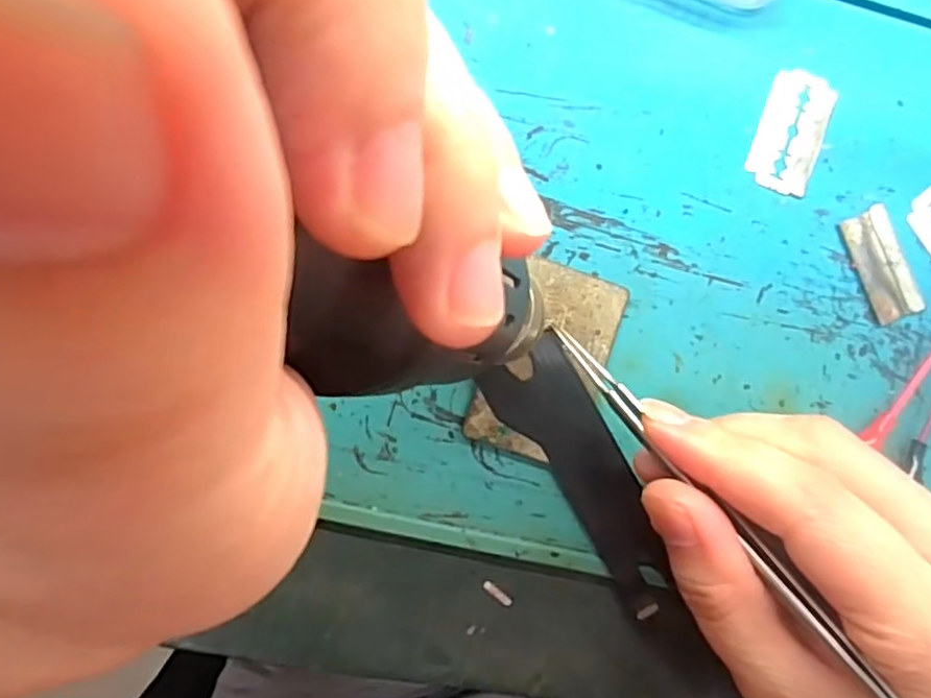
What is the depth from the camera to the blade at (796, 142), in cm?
22.8
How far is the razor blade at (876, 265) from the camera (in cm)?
23.0
